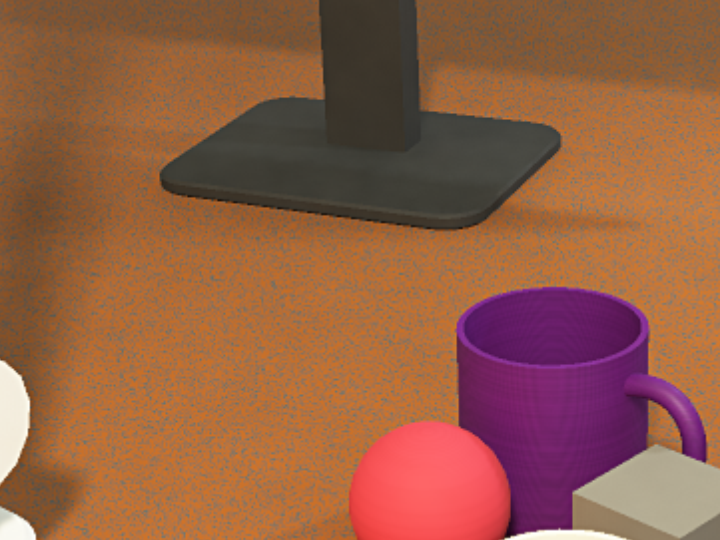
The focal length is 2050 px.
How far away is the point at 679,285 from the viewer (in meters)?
1.107

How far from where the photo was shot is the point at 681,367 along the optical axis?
40.03 inches

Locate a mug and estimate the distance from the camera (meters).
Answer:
[561,405], 0.843 meters

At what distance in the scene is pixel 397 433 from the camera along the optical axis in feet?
2.727

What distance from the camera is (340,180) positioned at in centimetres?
125.0

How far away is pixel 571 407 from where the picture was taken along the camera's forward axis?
2.768 feet

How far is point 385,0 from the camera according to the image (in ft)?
4.112

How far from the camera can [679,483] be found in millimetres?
807

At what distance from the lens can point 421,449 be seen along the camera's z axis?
81.7 cm
